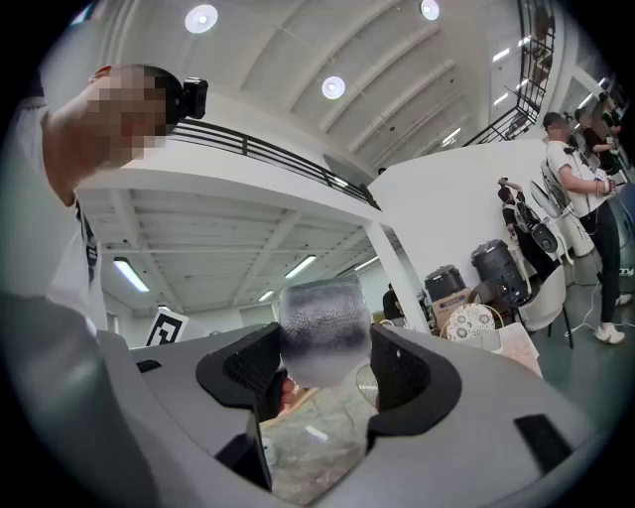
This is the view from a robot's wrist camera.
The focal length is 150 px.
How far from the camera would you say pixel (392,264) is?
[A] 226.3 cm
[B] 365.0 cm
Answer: A
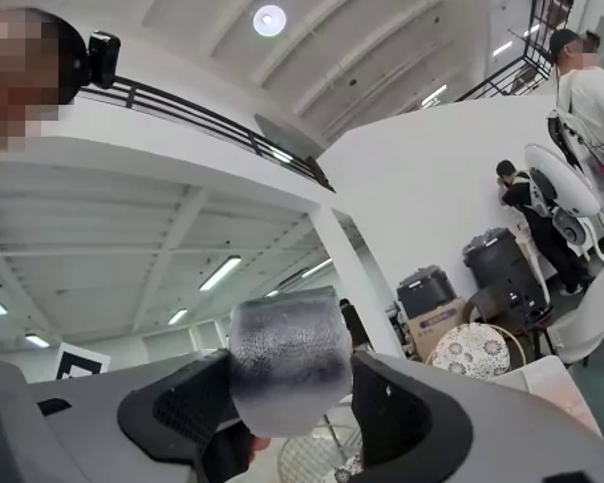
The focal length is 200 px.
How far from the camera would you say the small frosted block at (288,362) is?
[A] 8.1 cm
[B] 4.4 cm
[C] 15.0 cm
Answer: A
